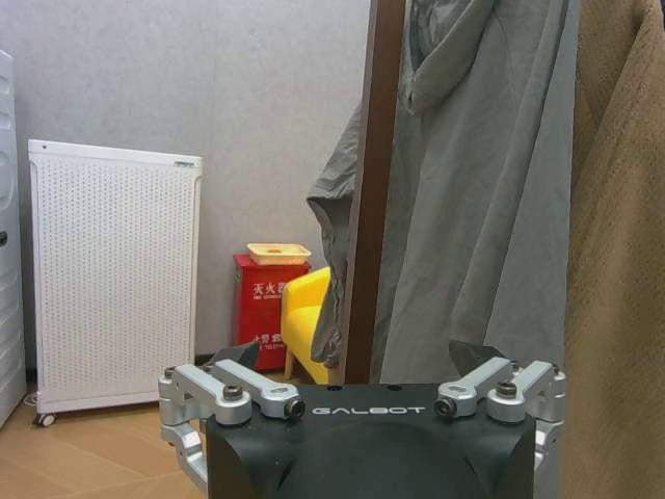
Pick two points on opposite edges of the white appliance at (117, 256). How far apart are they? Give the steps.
True size ≈ 93.7 cm
Edge pixels: (114, 148), (122, 404)
Size in pixels = sqrt((122 - 114)^2 + (404 - 148)^2) = 256 px
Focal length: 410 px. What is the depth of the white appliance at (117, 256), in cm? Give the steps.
Distance from the camera = focal length * true size / size in pixels = 410 * 93.7 / 256 = 150.1 cm
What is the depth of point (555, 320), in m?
0.313
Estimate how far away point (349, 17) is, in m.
1.986
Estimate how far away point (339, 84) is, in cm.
204.2
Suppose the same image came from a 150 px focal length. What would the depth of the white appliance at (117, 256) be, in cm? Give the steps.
Distance from the camera = focal length * true size / size in pixels = 150 * 93.7 / 256 = 54.9 cm
